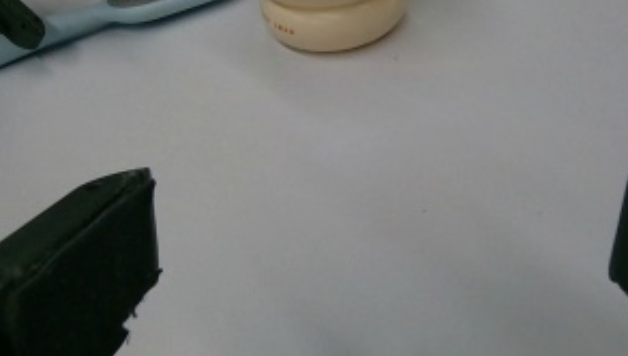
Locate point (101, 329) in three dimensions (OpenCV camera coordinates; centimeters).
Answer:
(-3.2, 2.3, 7.3)

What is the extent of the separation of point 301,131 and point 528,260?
0.134 metres

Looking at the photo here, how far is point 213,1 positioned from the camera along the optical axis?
384mm

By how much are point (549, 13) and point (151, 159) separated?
0.275 metres

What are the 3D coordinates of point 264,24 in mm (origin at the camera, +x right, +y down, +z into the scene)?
(-37, -116, 349)

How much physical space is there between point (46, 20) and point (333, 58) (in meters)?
0.234

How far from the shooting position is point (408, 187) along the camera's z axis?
0.224 meters

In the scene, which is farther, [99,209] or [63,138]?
[63,138]

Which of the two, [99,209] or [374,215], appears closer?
[99,209]

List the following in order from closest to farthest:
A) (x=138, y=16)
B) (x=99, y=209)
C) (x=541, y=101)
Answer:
1. (x=99, y=209)
2. (x=541, y=101)
3. (x=138, y=16)

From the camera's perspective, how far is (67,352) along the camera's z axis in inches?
2.60

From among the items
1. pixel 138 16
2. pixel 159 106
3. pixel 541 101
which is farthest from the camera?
pixel 138 16

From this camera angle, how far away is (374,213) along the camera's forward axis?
0.711 ft

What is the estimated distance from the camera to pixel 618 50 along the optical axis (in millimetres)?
268

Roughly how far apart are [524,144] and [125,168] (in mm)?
214

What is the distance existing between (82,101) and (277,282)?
8.01 inches

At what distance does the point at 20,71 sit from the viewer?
0.353 m

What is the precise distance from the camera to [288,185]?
23.7 cm

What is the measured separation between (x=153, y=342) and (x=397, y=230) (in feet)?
0.363

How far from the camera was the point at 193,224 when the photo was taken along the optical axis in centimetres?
23.0

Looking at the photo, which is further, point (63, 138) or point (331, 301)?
point (63, 138)

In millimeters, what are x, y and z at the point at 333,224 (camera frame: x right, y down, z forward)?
(9, 21, 217)

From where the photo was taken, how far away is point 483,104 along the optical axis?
0.254m
